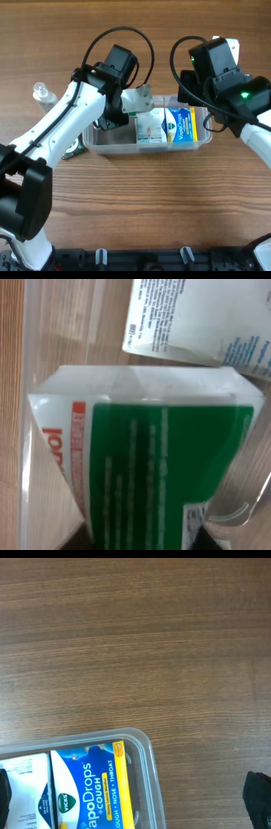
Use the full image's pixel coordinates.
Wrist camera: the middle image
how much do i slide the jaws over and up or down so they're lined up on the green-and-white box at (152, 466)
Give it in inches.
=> Needs 0.1 inches right and 1.3 inches up to point at the green-and-white box at (152, 466).
